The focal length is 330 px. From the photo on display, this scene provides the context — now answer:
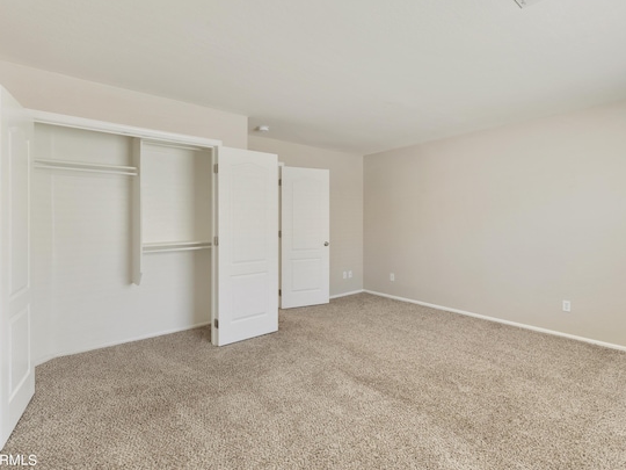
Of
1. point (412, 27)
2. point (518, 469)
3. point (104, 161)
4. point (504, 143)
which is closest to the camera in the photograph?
point (518, 469)

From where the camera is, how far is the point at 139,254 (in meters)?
3.20

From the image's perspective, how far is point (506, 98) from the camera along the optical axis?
123 inches

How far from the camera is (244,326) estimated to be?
3.53m

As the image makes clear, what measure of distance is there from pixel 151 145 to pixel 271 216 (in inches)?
56.4

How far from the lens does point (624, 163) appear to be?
3.14 m

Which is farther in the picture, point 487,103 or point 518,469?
point 487,103

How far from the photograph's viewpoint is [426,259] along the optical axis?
4.95 metres

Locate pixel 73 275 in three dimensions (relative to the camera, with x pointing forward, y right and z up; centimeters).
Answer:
(308, -218, -37)

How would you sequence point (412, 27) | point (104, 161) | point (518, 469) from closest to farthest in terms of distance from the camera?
point (518, 469) < point (412, 27) < point (104, 161)

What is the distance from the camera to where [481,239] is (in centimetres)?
428

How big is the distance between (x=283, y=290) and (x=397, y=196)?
239 cm

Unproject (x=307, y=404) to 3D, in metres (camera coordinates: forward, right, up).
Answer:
(2.29, -0.03, -1.18)

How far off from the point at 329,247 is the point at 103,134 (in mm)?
3381

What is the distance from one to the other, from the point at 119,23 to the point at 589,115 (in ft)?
14.1

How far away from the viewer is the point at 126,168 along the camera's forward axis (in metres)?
3.21

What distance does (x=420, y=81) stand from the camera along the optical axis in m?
2.78

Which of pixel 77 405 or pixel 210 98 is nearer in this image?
pixel 77 405

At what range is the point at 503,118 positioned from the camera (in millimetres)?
3767

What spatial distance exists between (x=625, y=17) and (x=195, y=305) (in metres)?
4.33

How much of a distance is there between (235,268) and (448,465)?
8.17 feet

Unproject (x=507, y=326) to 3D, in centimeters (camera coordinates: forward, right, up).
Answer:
(392, 237, -112)

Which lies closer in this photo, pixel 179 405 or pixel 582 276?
pixel 179 405
